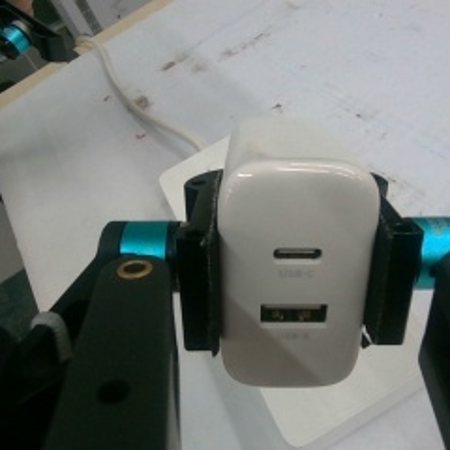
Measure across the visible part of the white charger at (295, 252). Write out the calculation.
Actual size ≈ 3.3 cm
Edge pixels: (222, 252), (370, 252)
Apparent size = 370 − 222 = 148 px
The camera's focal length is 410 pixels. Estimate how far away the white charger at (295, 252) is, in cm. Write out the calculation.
Depth = focal length × actual size / apparent size = 410 × 3.3 / 148 = 9.1 cm
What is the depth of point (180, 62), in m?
0.460
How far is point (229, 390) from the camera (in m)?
0.237
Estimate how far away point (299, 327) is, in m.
0.096
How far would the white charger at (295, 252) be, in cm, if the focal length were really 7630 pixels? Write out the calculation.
Depth = focal length × actual size / apparent size = 7630 × 3.3 / 148 = 170.1 cm
